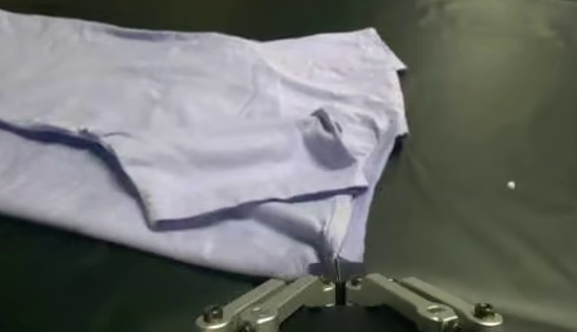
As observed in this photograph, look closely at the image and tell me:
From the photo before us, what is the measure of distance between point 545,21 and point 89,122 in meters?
0.510

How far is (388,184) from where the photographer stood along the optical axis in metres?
0.308

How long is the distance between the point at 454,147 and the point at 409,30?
199 mm

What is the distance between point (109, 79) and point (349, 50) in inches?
9.71

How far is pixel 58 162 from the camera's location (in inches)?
13.50

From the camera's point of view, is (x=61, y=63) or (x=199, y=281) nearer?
(x=199, y=281)

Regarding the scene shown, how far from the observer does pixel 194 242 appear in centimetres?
27.6

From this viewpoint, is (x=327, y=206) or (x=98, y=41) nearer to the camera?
(x=327, y=206)

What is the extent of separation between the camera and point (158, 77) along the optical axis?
0.419 m

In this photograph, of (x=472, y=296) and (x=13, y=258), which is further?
(x=13, y=258)

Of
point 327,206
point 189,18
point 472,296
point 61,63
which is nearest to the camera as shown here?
point 472,296

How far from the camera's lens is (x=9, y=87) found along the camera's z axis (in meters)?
0.429

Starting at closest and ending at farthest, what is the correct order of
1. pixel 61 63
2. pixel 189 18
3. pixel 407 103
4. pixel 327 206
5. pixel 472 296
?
pixel 472 296 → pixel 327 206 → pixel 407 103 → pixel 61 63 → pixel 189 18

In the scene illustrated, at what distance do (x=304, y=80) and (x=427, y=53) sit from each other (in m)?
0.150

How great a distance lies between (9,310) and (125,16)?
389 mm

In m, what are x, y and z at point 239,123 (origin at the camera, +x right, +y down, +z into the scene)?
(-0.041, -0.036, 0.356)

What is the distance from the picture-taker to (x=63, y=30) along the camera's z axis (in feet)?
1.658

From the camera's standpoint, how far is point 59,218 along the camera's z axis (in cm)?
29.9

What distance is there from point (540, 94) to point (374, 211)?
22.0 cm

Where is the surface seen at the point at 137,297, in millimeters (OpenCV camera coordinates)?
(-93, 82, 260)

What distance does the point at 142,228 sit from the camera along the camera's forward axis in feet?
0.944

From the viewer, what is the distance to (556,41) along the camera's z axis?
1.440 ft

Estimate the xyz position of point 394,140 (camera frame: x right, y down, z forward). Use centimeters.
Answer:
(8.8, -2.1, 33.4)
